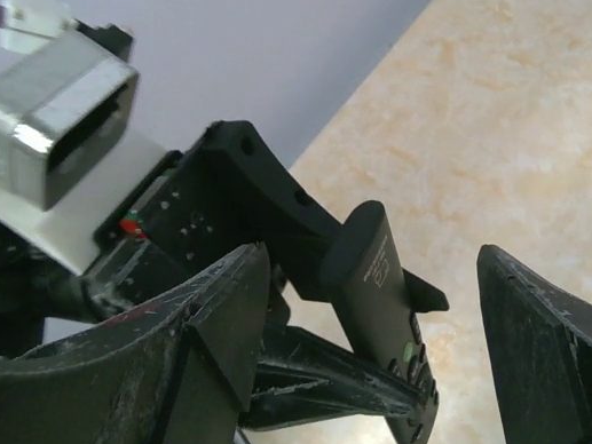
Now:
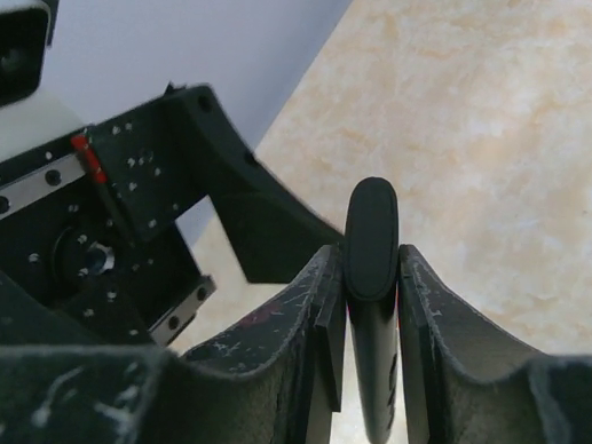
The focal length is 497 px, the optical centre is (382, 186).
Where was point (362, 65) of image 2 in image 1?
[416, 87]
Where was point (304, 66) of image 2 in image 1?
[356, 80]
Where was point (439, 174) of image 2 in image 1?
[483, 202]
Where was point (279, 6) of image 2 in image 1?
[342, 19]
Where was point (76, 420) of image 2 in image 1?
on the gripper
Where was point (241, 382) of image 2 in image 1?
on the gripper
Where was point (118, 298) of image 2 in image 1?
moved
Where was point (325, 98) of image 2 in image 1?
[376, 114]
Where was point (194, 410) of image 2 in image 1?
on the gripper
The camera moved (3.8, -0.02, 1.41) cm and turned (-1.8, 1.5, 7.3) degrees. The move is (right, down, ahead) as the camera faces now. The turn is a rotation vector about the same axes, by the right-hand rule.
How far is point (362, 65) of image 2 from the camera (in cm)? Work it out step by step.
In image 1: (416, 87)
Lens distortion: small
With the camera's turn undone = (416, 87) rotated by (1.8, -1.5, -7.3) degrees = (389, 68)
Disparity in x = 389 - 362 = 27 px
Pixels from centre = 389 - 382 = 7 px
Depth = (focal length * move right - pixels from centre * move ahead) / disparity = (497 * 3.8 - 7 * 1.41) / 27 = (1888.6 - 9.87) / 27 = 1878.73 / 27 = 69.6 cm
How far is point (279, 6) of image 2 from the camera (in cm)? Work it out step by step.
In image 1: (342, 19)
Lens distortion: small
With the camera's turn undone = (342, 19) rotated by (1.8, -1.5, -7.3) degrees = (306, 8)
Disparity in x = 306 - 279 = 27 px
Pixels from centre = 306 - 382 = -76 px
Depth = (focal length * move right - pixels from centre * move ahead) / disparity = (497 * 3.8 - (-76) * 1.41) / 27 = (1888.6 - (-107.16)) / 27 = 1995.76 / 27 = 73.9 cm
